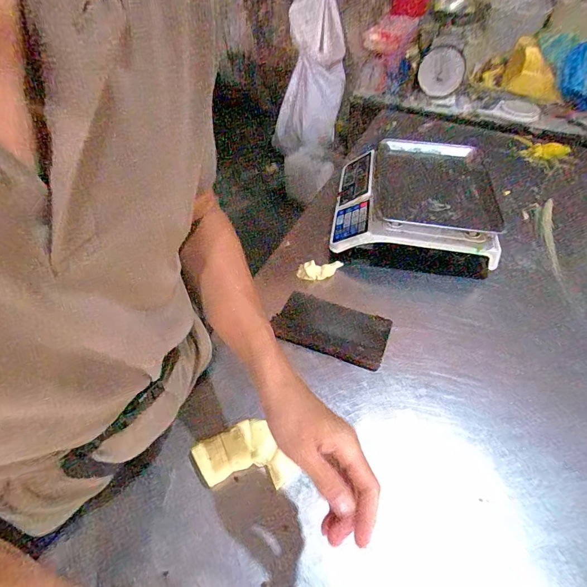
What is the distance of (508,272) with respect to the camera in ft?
2.536

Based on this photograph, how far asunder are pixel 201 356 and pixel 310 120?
197.4 cm

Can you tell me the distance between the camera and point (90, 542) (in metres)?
0.433

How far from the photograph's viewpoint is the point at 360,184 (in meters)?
0.826

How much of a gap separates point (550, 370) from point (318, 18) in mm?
2270

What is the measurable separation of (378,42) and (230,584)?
1.892m

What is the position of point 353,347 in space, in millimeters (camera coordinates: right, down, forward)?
(105, 95, 632)

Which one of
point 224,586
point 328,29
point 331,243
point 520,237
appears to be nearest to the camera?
point 224,586

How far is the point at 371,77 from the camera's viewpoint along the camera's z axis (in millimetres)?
1553

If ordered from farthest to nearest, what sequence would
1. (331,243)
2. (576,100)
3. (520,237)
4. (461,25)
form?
1. (461,25)
2. (576,100)
3. (520,237)
4. (331,243)

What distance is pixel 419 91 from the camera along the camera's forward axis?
1447mm

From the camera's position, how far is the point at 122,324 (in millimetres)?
259

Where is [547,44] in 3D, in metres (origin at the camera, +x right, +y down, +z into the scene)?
(0.984, -0.962, 1.399)

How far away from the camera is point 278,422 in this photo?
0.327 m

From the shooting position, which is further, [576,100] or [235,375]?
[576,100]

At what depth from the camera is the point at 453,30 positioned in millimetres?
1437

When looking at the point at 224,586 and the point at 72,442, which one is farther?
the point at 224,586

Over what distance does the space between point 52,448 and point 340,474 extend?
0.236 m

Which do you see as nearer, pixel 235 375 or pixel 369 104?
pixel 235 375

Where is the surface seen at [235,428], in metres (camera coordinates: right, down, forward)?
(-0.082, 0.189, 0.508)

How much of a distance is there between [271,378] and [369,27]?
1.849m

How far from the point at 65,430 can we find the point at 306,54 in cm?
237.9

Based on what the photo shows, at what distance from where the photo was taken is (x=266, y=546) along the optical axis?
0.443 m
